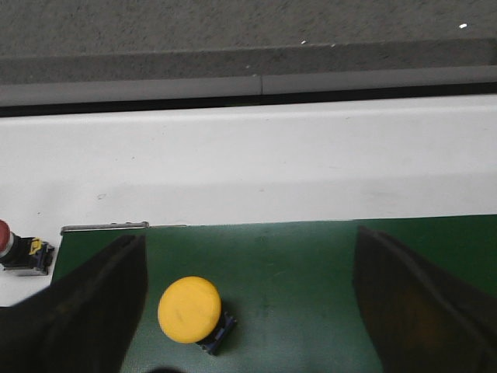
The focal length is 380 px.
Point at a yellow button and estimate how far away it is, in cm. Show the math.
Location: (189, 312)
Edge pixels: (158, 310), (220, 310)
Span in pixels = 220 - 158 = 62 px
Real span: about 3.9 cm
Depth = focal length * real span / span in pixels = 380 * 3.9 / 62 = 23.9 cm
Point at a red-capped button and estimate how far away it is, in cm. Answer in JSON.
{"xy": [4, 227], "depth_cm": 33.1}
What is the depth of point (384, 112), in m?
0.45
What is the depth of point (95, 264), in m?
0.09
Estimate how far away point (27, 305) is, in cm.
7.0
